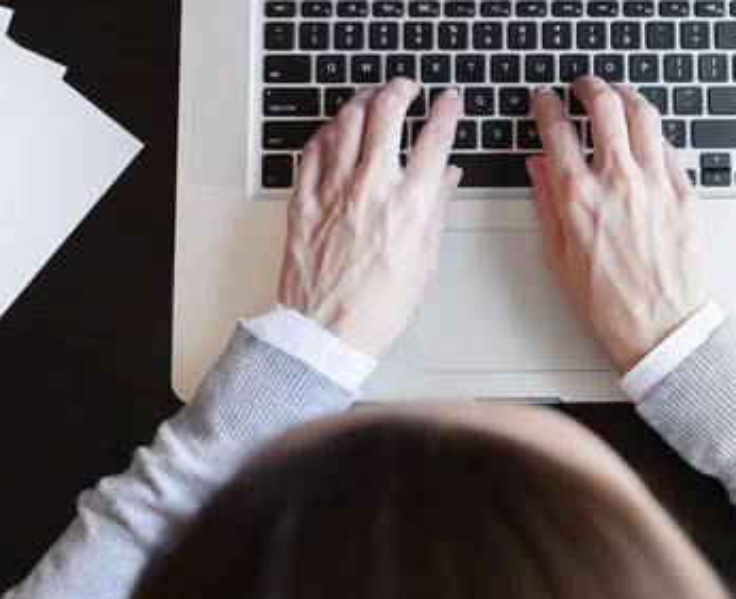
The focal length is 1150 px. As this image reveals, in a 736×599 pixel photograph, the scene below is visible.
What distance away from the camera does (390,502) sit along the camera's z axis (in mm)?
401

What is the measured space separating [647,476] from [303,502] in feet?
1.13

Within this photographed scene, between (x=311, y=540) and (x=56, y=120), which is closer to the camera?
(x=311, y=540)

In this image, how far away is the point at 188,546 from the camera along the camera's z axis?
413mm

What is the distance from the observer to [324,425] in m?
0.44

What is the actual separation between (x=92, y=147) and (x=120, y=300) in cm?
10

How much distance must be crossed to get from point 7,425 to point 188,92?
237 millimetres

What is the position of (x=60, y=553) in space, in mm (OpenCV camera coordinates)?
(-177, 146, 665)

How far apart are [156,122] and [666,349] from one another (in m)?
0.34

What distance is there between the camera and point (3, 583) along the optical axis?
707 mm

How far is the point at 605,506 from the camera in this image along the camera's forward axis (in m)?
0.42

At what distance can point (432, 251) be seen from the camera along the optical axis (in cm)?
70

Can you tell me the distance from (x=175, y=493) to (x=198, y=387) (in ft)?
0.22

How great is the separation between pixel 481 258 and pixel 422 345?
0.07 m

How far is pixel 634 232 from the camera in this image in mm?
687

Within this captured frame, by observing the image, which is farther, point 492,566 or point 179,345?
point 179,345

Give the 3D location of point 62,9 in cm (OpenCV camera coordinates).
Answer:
(-20, -19, 74)

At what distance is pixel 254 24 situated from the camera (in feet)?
2.36

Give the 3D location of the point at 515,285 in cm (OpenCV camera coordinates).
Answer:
(9, -1, 71)

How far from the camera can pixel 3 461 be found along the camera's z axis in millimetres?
711

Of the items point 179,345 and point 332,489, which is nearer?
point 332,489
